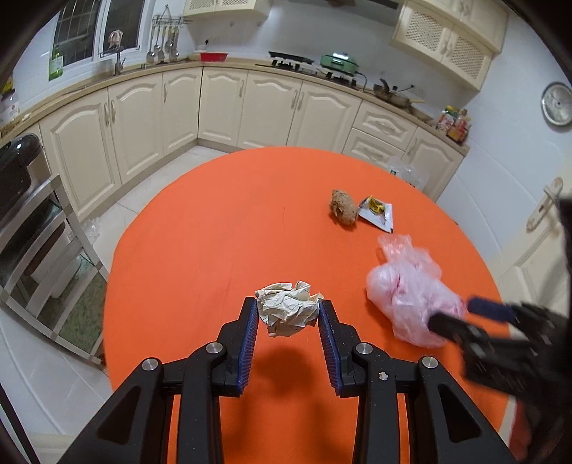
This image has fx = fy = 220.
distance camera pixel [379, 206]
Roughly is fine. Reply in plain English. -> The camera is 0.37 meters from pixel [379, 206].
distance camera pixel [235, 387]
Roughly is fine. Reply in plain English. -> The camera is 0.07 meters from pixel [235, 387].
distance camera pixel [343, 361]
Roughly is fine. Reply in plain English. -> The camera is 0.07 meters from pixel [343, 361].
